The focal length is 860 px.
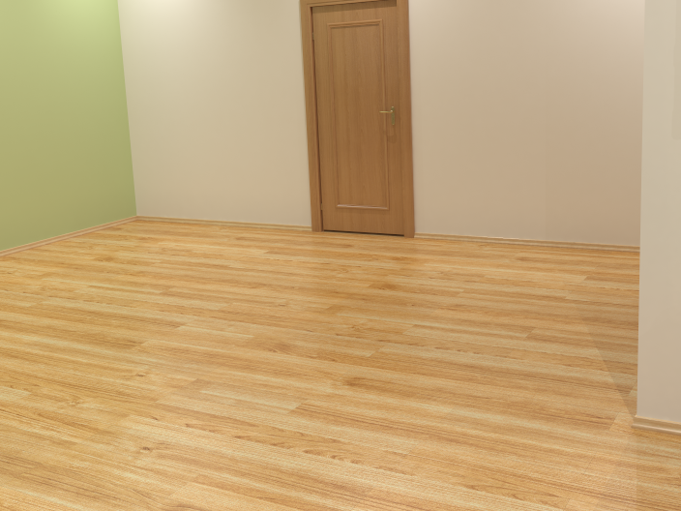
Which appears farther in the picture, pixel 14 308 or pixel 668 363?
pixel 14 308

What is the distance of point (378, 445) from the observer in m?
3.53

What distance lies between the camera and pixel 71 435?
12.2ft

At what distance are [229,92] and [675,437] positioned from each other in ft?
18.5

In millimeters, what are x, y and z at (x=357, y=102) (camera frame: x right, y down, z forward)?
(147, -1342, 7473)

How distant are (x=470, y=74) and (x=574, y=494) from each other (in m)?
4.47

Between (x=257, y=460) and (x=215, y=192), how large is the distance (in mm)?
5266

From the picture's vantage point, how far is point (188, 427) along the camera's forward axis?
3.78 m

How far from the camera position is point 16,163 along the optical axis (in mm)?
7561

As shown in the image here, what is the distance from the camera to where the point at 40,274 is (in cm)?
675

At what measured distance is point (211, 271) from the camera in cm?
660

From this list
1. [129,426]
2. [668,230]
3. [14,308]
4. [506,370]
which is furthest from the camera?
[14,308]

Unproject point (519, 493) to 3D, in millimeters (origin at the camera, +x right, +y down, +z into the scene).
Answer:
(638, 845, 3120)

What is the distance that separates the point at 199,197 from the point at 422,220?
2.41 meters

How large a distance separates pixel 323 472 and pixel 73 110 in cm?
583

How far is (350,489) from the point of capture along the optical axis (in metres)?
3.19

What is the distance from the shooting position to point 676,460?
332 cm

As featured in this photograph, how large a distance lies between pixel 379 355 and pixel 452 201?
2.93m

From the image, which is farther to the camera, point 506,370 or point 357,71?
point 357,71

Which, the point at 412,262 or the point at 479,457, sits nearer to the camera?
the point at 479,457

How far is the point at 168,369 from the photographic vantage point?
14.8 ft

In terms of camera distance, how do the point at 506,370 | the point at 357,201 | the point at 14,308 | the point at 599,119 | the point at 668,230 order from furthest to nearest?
the point at 357,201
the point at 599,119
the point at 14,308
the point at 506,370
the point at 668,230

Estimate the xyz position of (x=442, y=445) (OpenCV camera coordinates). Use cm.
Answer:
(41, 77, 351)
